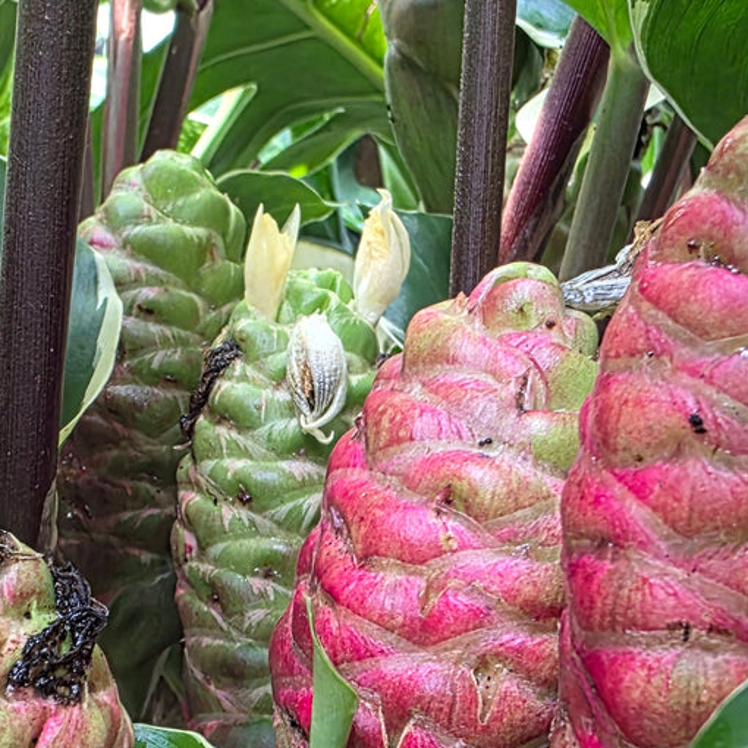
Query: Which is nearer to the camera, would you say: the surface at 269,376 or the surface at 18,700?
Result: The surface at 18,700 is nearer.
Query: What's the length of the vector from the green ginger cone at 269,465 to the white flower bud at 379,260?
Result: The distance is about 1.6 inches.
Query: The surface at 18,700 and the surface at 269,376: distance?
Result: I'd say 3.6 inches.
